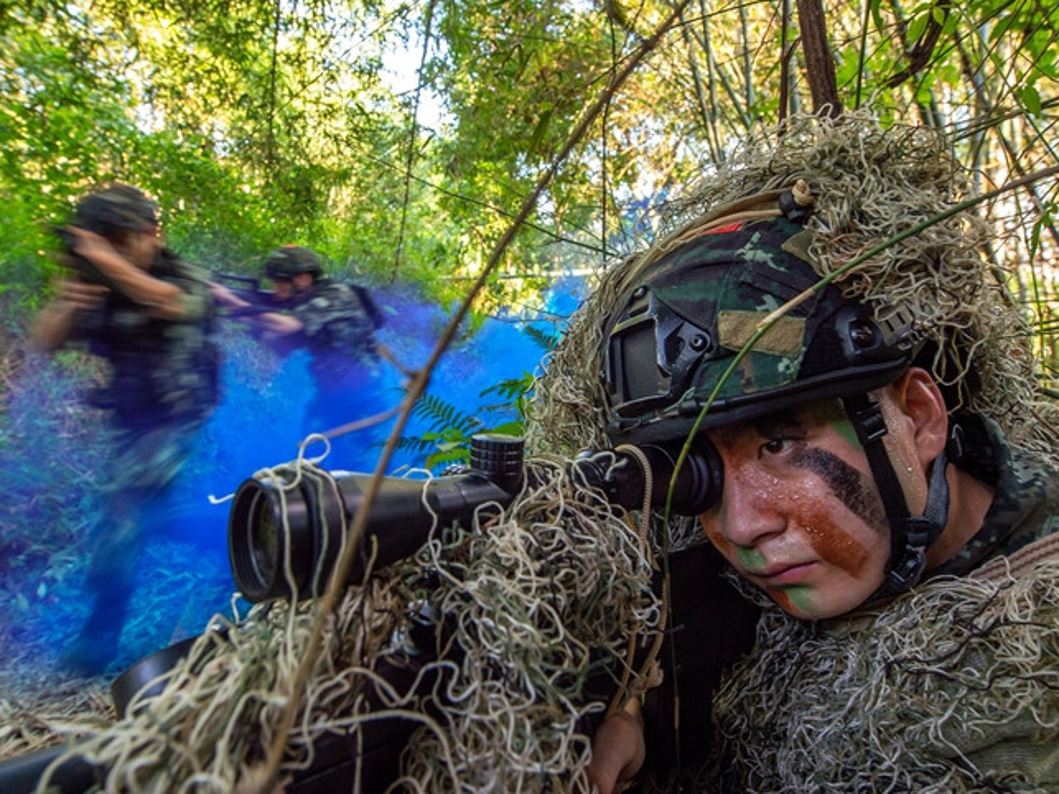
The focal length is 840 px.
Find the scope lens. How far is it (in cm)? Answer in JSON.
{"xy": [254, 541], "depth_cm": 40.9}
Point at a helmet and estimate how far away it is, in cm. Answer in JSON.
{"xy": [773, 369], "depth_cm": 56.4}
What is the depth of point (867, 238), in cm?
60.3
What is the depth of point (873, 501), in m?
0.57
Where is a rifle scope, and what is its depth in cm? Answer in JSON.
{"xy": [415, 509], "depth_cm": 43.8}
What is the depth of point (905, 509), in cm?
58.1
